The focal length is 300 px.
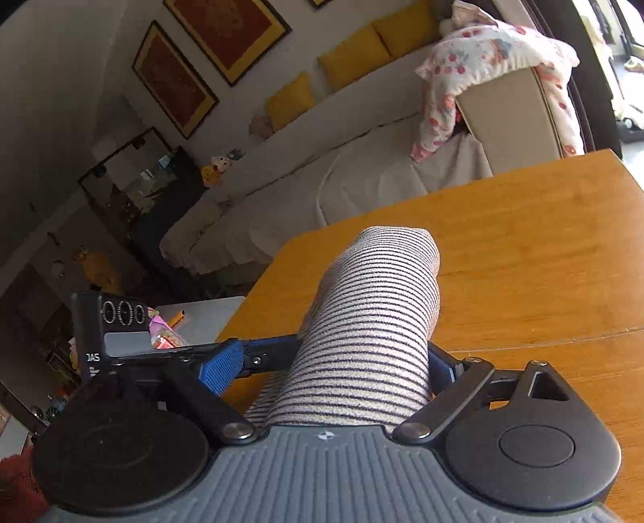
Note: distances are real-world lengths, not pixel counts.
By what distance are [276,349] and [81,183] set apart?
3029 mm

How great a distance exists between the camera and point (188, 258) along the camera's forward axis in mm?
2157

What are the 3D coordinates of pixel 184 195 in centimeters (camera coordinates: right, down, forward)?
(-132.9, -71.6, 253.2)

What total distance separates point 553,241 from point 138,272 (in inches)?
132.62

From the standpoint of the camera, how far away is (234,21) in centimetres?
143.3

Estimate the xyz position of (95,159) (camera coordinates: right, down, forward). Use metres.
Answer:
(-3.246, -1.590, 3.076)

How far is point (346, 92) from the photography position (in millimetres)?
1427

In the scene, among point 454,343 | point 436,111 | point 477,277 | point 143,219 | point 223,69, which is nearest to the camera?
point 454,343

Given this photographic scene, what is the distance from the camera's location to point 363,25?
1212 mm

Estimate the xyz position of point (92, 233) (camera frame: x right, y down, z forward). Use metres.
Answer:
(-3.757, -0.621, 3.732)

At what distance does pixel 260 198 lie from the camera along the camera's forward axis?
5.954 ft

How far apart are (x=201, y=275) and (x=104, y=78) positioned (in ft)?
7.798

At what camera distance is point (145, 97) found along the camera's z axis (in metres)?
2.273

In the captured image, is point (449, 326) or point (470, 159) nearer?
point (449, 326)

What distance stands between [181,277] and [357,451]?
2650 millimetres

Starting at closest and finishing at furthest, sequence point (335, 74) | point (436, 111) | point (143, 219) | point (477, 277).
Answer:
1. point (477, 277)
2. point (436, 111)
3. point (335, 74)
4. point (143, 219)

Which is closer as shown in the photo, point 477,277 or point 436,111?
point 477,277

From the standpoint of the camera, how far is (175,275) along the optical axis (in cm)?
237.6

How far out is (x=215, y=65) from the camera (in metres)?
1.771

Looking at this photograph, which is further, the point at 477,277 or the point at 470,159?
the point at 470,159

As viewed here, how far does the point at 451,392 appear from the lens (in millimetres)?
73

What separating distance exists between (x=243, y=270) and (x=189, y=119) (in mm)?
1628

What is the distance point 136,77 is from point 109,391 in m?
3.405
